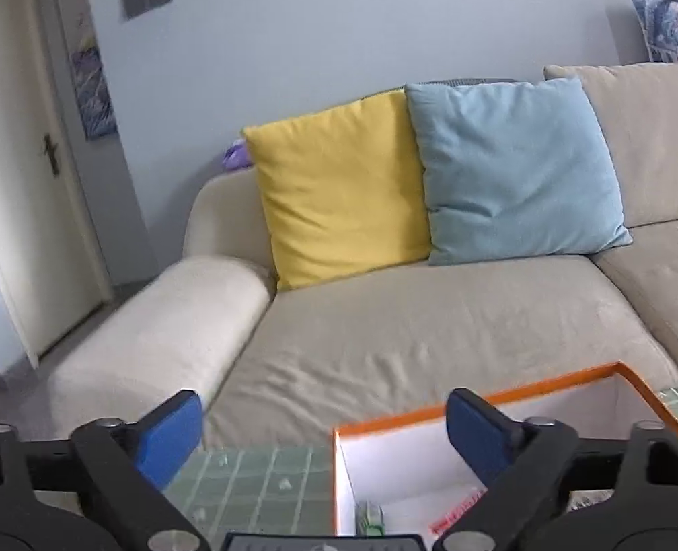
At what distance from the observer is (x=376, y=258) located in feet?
3.673

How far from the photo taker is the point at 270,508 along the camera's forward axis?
0.513m

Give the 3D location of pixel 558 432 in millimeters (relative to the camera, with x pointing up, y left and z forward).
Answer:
(-32, -45, 92)

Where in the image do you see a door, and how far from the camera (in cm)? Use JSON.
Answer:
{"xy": [5, 153], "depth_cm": 206.6}

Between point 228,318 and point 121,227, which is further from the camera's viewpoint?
point 121,227

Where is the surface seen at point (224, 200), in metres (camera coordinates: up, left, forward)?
(0.203, 0.305, 1.317)

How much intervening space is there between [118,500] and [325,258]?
3.500 ft

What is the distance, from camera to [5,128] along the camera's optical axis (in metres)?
2.071

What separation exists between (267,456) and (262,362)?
0.810 ft

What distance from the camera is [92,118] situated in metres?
2.435

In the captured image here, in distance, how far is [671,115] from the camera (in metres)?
0.993

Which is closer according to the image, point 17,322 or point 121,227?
point 17,322

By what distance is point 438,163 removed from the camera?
41.16 inches

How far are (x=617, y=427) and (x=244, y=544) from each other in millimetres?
515

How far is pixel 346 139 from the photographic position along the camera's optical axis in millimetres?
1103

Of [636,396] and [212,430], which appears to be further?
[212,430]

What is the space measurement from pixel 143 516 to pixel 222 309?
0.984m

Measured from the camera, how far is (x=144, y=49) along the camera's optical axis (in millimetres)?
1377
